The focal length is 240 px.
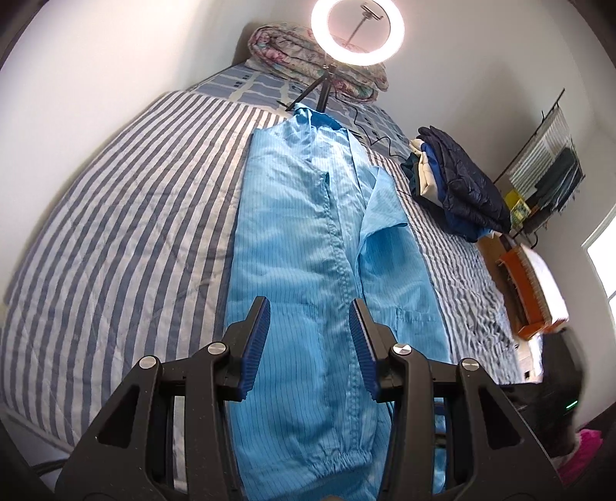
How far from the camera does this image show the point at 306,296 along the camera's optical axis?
271 mm

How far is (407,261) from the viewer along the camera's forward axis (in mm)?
386

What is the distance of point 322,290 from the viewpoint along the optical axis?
0.287 m

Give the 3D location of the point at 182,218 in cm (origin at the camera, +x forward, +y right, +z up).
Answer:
(27.4, -16.2, 3.4)

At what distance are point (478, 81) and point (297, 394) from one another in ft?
7.385

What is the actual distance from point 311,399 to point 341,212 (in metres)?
0.288

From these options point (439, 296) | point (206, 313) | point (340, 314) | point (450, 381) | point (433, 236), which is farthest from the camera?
point (433, 236)

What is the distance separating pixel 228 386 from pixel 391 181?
0.560 metres

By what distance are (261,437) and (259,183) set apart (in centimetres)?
32.6

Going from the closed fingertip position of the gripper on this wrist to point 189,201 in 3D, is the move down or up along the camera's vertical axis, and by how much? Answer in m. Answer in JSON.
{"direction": "up", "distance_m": 0.094}

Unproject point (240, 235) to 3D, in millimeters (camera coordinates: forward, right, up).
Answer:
(280, -83, 11)

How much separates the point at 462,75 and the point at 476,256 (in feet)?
5.409

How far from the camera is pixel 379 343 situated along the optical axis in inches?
3.24

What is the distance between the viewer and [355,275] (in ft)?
1.039

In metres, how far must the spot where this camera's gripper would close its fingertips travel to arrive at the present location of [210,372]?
0.074

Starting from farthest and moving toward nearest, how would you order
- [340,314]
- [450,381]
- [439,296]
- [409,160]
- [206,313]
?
1. [409,160]
2. [439,296]
3. [340,314]
4. [206,313]
5. [450,381]

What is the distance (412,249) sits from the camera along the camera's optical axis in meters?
0.413

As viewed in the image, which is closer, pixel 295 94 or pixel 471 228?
pixel 471 228

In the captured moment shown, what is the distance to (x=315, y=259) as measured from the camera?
1.022ft

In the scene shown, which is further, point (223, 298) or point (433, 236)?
point (433, 236)

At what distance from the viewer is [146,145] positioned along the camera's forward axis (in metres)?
0.318

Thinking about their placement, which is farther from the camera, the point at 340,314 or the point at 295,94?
the point at 295,94

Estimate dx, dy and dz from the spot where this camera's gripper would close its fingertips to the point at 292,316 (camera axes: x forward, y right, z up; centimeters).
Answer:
(11.5, -1.7, -4.2)

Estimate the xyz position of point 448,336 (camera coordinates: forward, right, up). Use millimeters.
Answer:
(339, 242, -159)

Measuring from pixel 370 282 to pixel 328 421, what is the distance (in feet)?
0.633

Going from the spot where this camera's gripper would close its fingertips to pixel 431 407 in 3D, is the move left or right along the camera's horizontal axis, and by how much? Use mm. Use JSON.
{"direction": "right", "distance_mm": 35}

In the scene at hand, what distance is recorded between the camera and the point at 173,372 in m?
0.066
